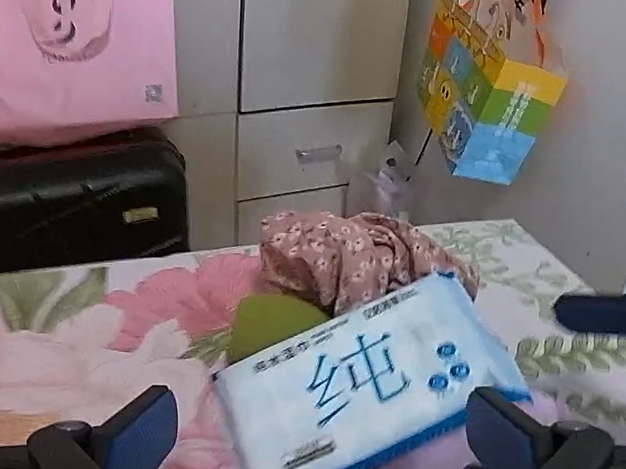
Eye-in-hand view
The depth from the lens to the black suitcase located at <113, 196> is 727 mm.
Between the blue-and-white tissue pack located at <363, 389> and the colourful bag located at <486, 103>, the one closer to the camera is the blue-and-white tissue pack.
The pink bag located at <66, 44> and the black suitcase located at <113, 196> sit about 225 mm from each other.
